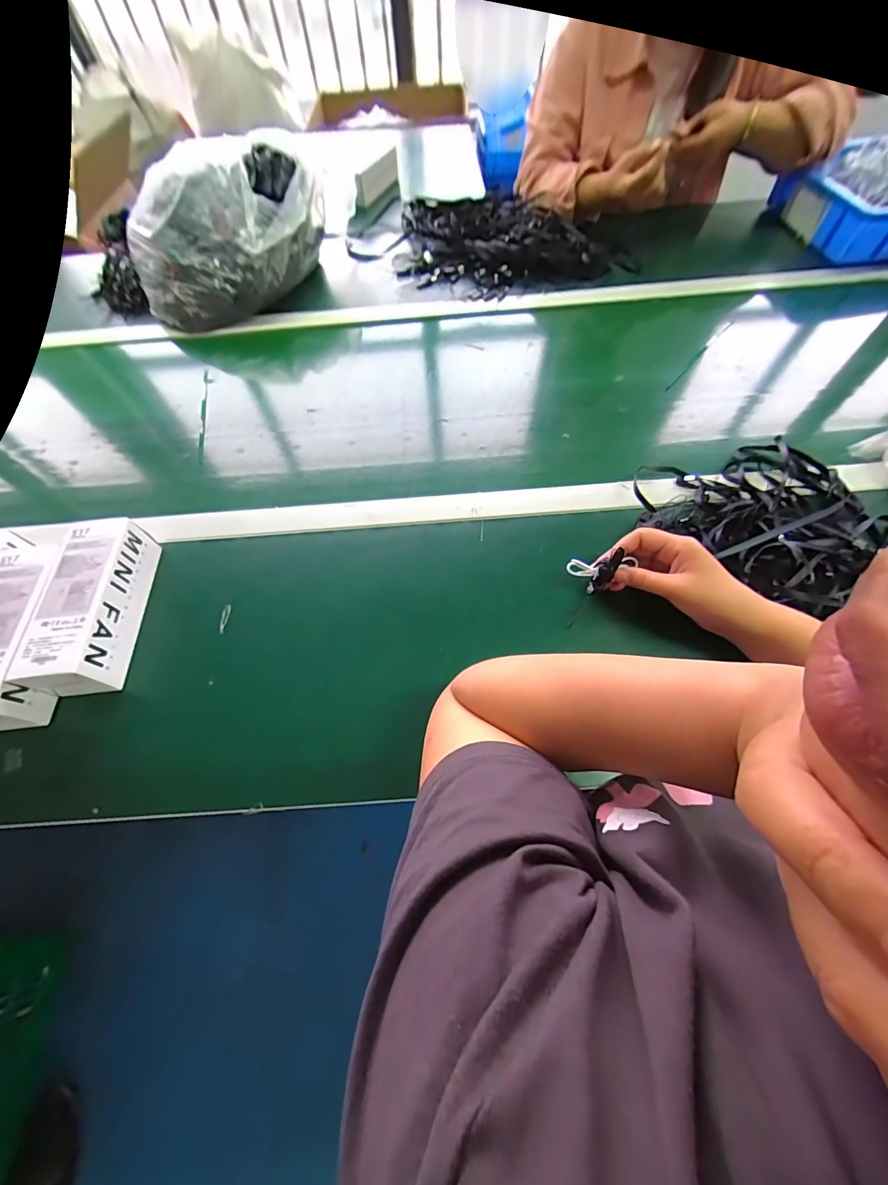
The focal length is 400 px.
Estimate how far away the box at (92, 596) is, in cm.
41.3
